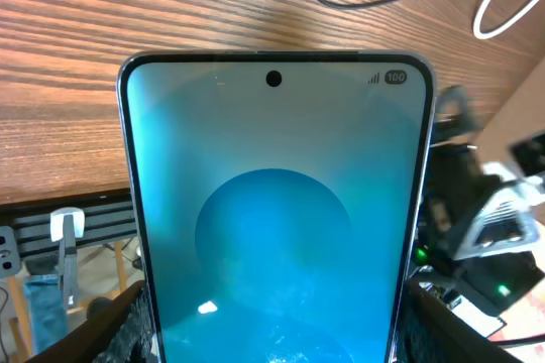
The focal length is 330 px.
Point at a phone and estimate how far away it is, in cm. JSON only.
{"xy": [277, 136], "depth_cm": 7.4}
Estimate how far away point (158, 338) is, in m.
0.090
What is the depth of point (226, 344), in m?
0.092
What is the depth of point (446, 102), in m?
0.287
